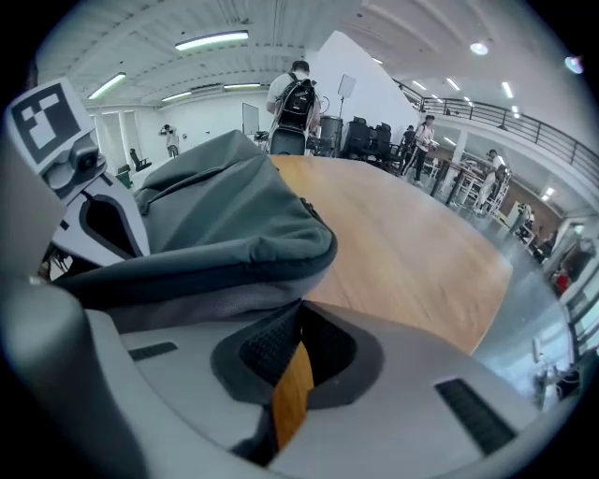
<question>Less than 0.084 m between the lens and pixel (206, 172)?</question>
<answer>No.</answer>
<question>quick check: pixel (248, 111) or pixel (198, 178) closer to cam? Answer in a sentence.</question>
<answer>Looking at pixel (248, 111) and pixel (198, 178), the camera sits closer to pixel (198, 178).</answer>
<question>Distance from pixel (206, 172) to pixel (248, 111)? No need to be exact. Answer in a sentence.</question>
<answer>The actual distance between pixel (248, 111) and pixel (206, 172) is close to 4.7 m.</answer>
<question>From where this photo was taken, how far away is pixel (314, 142)? No need to be exact. Answer in a sentence.</question>
<answer>Looking through the camera, pixel (314, 142) is about 1.6 m away.</answer>
<question>Between pixel (248, 128) and pixel (402, 320), which is at greater depth? Answer in a sentence.</question>
<answer>In this photo, of pixel (248, 128) and pixel (402, 320), the more distant one is pixel (248, 128).</answer>
<question>Work out how far pixel (338, 128) is from the camera's viewpoint. No need to be exact. Answer in a sentence.</question>
<answer>In camera coordinates, pixel (338, 128) has a depth of 2.7 m.</answer>
<question>How distant is pixel (338, 128) from pixel (198, 178)? No need to be exact. Answer in a sentence.</question>
<answer>The distance of pixel (198, 178) from pixel (338, 128) is about 3.6 m.</answer>
